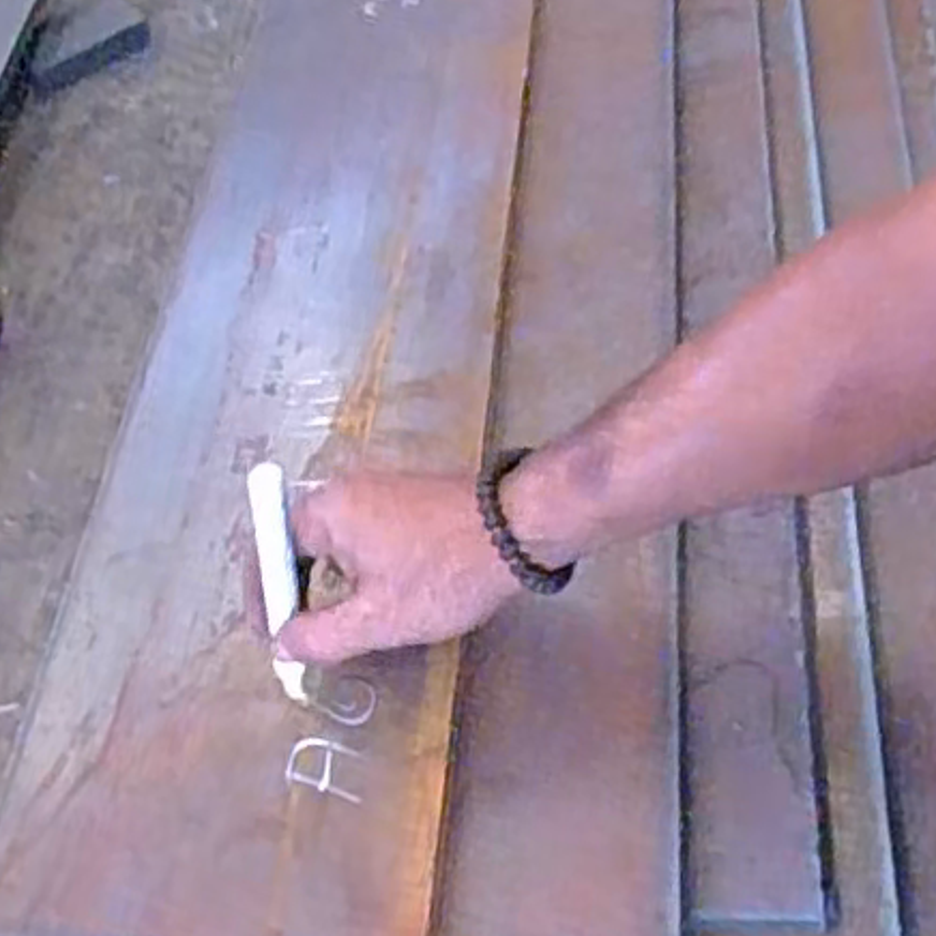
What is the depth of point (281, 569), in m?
0.519
